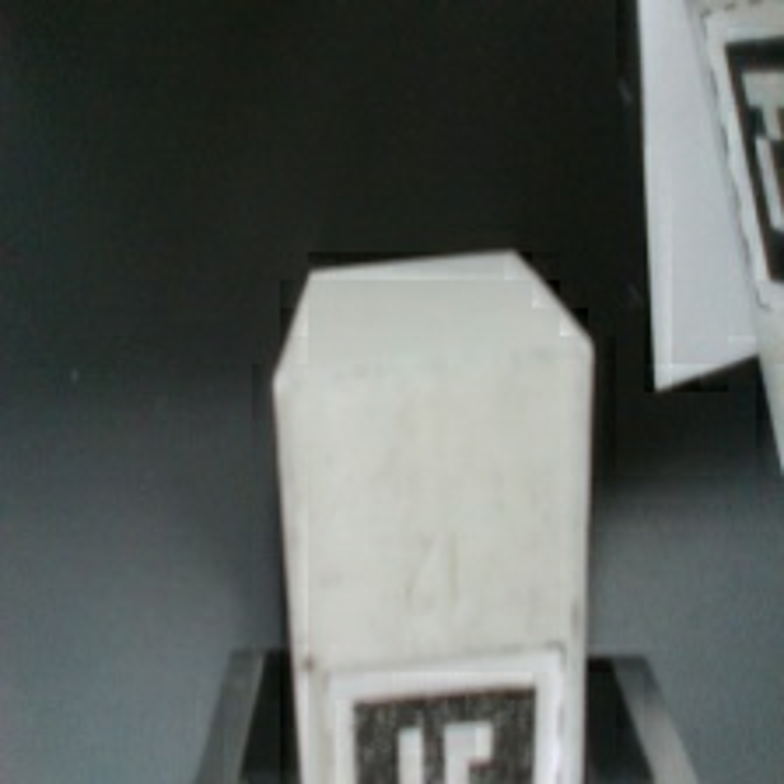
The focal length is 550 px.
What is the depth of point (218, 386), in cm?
8.2
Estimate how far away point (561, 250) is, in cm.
8.1
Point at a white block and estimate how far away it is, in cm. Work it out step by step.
Position in the image: (435, 418)
Edges: (285, 518), (586, 518)
Span in pixels = 586 - 285 = 301 px
Actual span ≈ 2.9 cm
Depth = focal length · actual span / span in pixels = 550 · 2.9 / 301 = 5.3 cm
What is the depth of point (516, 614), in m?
0.055
